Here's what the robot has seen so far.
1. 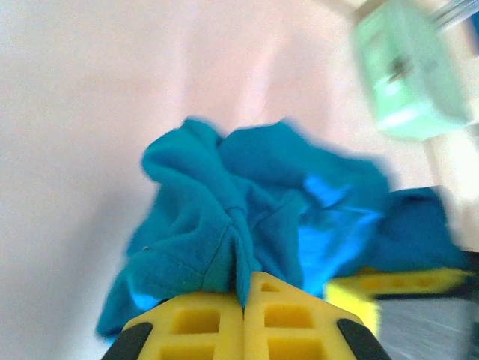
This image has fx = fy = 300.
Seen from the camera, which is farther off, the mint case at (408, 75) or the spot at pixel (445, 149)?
The spot at pixel (445, 149), I'd say.
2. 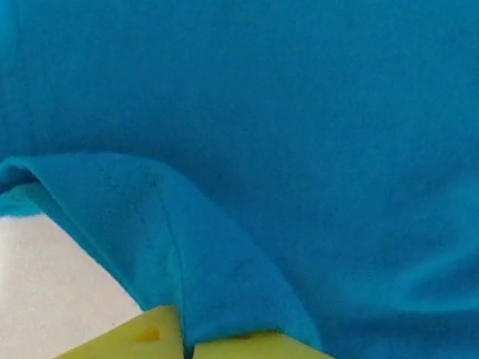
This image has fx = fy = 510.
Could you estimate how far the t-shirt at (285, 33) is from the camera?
Looks like 125 mm.
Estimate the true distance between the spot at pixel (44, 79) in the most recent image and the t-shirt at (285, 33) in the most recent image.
It comes to 64 mm.
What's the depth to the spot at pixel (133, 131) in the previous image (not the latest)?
Roughly 277 mm.
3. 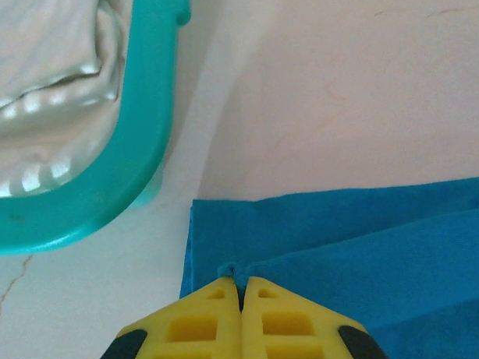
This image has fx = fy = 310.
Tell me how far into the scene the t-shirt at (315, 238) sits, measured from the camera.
The t-shirt at (315, 238) sits about 158 mm away.
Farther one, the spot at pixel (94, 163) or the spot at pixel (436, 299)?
Looks like the spot at pixel (436, 299).
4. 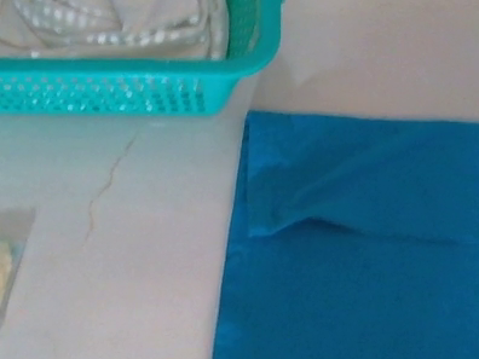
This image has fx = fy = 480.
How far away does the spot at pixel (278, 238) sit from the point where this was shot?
Somewhere near 357 mm.
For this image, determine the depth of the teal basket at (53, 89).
Around 343 mm.
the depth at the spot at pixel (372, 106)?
About 411 mm from the camera.
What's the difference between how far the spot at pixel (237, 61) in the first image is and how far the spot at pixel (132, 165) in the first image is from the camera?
116 mm, approximately.
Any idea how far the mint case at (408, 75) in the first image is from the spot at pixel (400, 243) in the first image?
That's roughly 472 mm.
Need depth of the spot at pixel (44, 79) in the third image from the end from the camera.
About 128 mm from the camera.
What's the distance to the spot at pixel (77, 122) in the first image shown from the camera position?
I'd estimate 250 mm.
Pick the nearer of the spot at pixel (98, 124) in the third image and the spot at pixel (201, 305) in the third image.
Going with the spot at pixel (201, 305) in the third image.
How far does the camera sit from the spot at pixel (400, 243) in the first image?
Roughly 147 mm.
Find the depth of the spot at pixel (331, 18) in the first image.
The camera is 563 mm from the spot at pixel (331, 18) in the first image.
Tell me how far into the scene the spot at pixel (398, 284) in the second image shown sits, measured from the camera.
Around 143 mm.
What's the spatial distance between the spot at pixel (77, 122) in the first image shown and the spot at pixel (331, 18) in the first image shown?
About 515 mm apart.
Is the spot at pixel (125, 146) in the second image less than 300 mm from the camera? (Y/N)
Y
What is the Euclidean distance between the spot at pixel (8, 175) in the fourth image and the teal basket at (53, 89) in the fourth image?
Looks like 88 mm.
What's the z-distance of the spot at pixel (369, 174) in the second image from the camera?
That's 136 mm.
